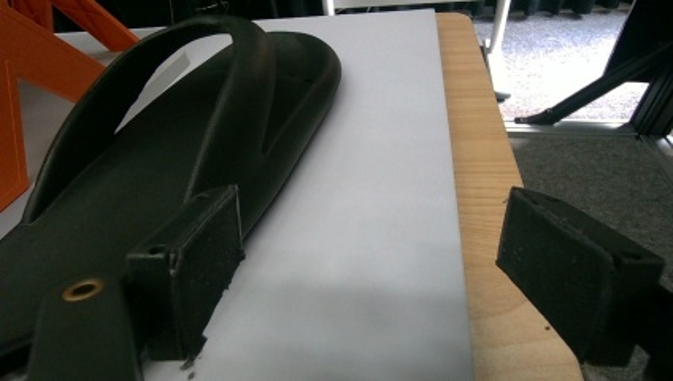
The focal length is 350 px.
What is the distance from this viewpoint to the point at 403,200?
166 millimetres

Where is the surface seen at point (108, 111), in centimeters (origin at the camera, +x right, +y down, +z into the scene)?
(-11.8, -4.1, 17.8)

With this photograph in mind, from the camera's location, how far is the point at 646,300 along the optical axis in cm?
6.3

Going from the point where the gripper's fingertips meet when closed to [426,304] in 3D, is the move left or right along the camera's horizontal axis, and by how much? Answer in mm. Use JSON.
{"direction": "right", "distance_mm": 25}

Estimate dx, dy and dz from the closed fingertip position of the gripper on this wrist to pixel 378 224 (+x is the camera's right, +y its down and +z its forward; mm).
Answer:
(11, 7, 45)

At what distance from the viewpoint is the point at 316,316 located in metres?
0.129

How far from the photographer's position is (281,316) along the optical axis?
0.130 meters

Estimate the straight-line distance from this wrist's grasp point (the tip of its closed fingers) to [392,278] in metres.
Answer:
0.039

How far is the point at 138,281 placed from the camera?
2.52 inches

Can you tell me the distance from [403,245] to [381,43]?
0.217 metres

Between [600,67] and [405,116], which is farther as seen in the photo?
[600,67]

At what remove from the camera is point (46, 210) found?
0.152m

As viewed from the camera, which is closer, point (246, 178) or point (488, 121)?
point (246, 178)

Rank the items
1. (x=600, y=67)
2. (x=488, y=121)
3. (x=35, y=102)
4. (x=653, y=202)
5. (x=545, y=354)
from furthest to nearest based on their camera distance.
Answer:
(x=600, y=67) > (x=653, y=202) > (x=35, y=102) > (x=488, y=121) > (x=545, y=354)

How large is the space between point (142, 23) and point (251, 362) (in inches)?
73.49

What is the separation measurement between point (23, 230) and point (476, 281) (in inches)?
7.69

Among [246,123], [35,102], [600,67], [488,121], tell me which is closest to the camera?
[246,123]

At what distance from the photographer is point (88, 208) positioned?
0.149 m

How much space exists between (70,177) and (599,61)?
1.763 metres

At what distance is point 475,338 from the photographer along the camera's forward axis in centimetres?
13.3

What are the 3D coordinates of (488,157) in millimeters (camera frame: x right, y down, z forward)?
(93, -20, 208)

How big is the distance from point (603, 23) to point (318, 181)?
2082 millimetres

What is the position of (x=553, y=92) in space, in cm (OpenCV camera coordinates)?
(78.8, -35.6, 123.6)

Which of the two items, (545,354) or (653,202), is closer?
(545,354)

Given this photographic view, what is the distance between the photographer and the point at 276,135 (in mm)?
170

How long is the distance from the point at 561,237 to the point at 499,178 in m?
0.129

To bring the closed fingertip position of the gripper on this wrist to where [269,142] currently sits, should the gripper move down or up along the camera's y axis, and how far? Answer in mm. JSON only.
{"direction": "up", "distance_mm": 32}
